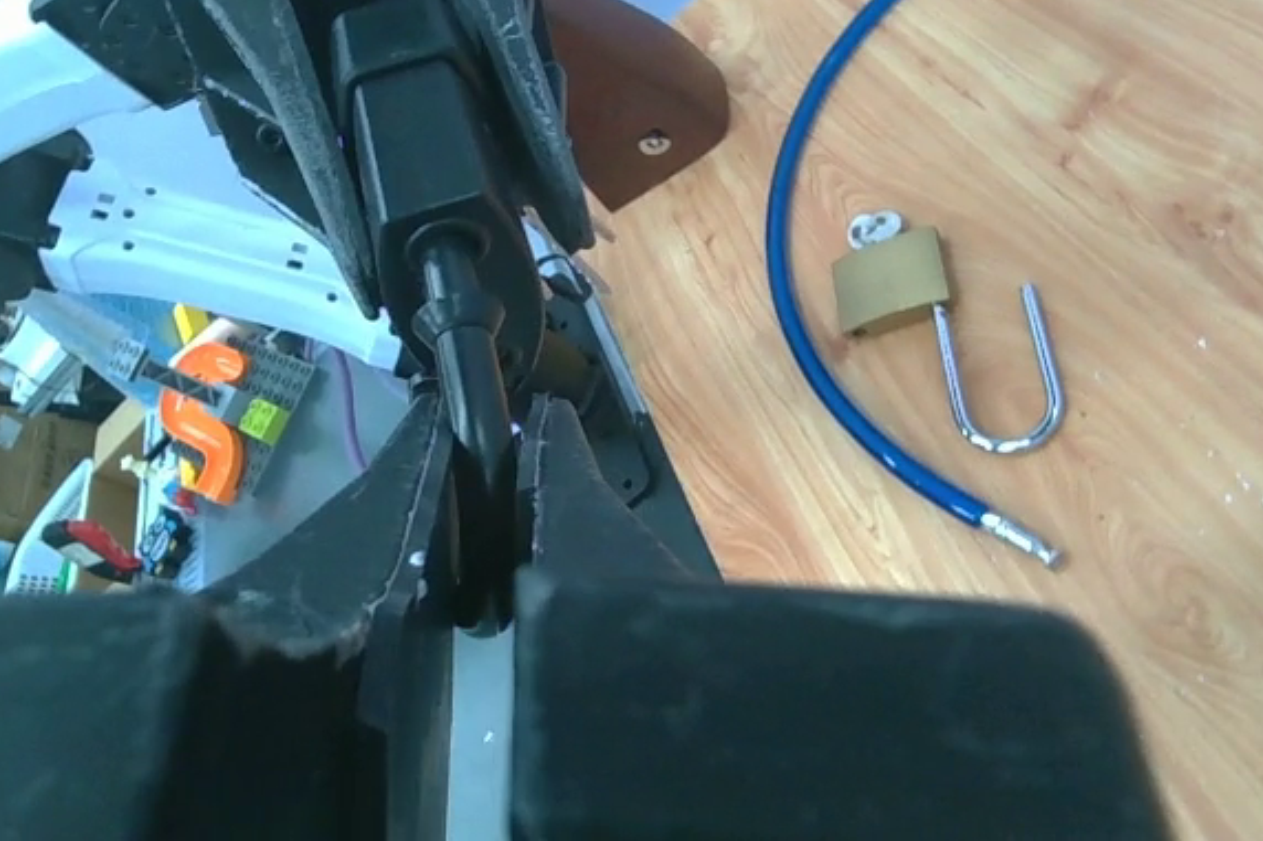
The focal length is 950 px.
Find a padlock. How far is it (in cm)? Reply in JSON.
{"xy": [890, 277], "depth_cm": 48.0}
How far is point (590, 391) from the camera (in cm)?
59.4
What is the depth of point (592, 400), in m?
0.60
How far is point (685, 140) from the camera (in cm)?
63.7
